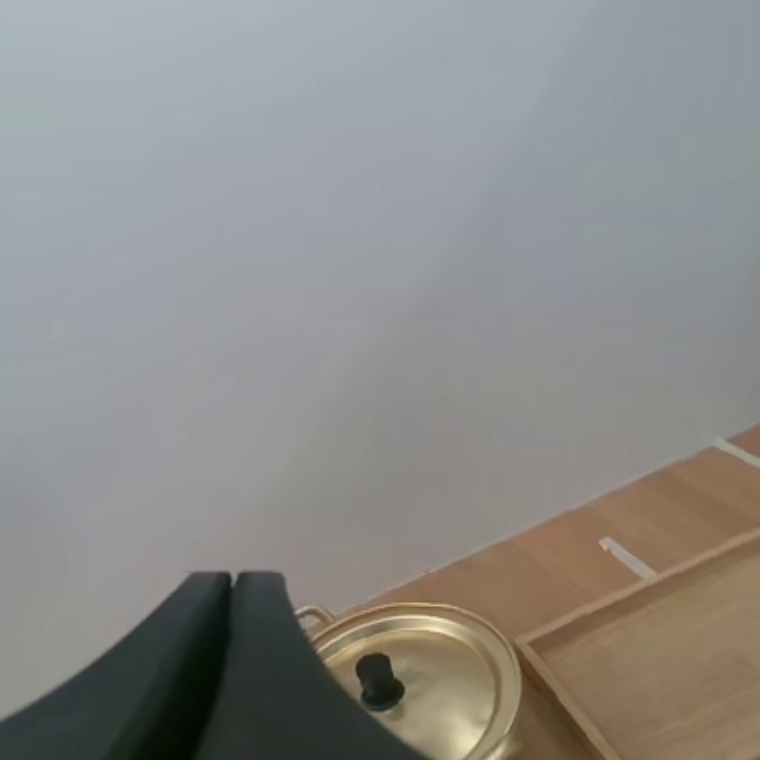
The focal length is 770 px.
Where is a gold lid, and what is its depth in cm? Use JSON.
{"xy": [449, 690], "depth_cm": 46.6}
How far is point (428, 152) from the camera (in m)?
0.58
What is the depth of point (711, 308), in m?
0.69
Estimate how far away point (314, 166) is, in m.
0.56
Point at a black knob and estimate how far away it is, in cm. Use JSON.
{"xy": [379, 686], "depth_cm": 46.1}
